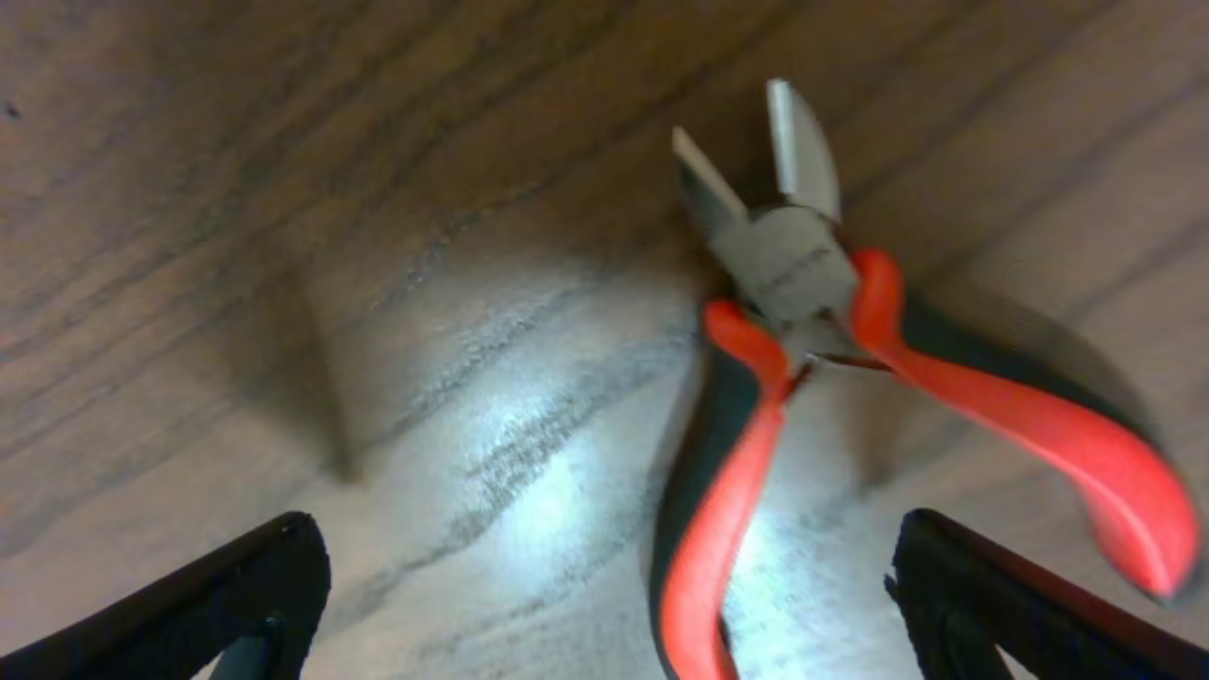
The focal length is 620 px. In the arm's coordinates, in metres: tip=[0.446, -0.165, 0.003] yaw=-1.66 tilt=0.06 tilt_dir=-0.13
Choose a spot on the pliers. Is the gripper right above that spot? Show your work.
Pliers: pixel (813, 284)
Spot straight below the gripper: (598, 510)
Error right in the image ≈ 0.028 m
Error up in the image ≈ 0.044 m
Image right, in the arm's axes = (cos(yaw), sin(yaw)) = (cos(-1.66), sin(-1.66)) = (-0.089, -0.996)
Image up, in the arm's axes = (-sin(yaw), cos(yaw)) = (0.996, -0.089)
Move = error right · image right + error up · image up = 0.028 · (-0.089, -0.996) + 0.044 · (0.996, -0.089) = (0.041, -0.032) m
New position = tip + move = (0.446, -0.165) + (0.041, -0.032) = (0.487, -0.197) m
Length of the move = √(0.041² + (-0.032)²) = 0.052 m
Lined up (within 0.02 m)? 0.052 ≥ 0.02, so no
